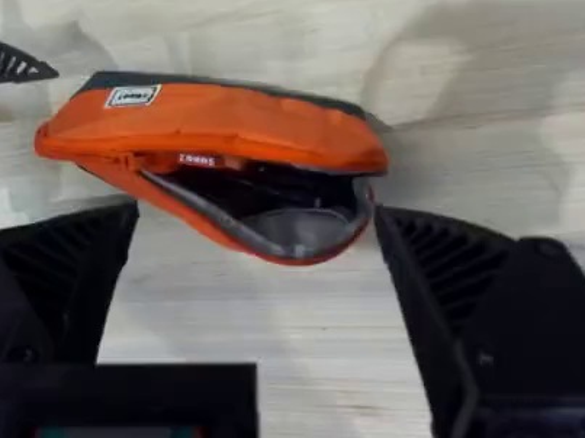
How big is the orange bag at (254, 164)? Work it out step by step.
Physical span ≈ 21.4 cm
Opposite edges: (65, 105), (372, 201)
Apparent span = √((372 − 65)² + (201 − 105)²) = 322 px
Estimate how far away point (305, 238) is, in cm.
31.1
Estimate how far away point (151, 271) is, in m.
0.425
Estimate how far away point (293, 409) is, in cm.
40.8
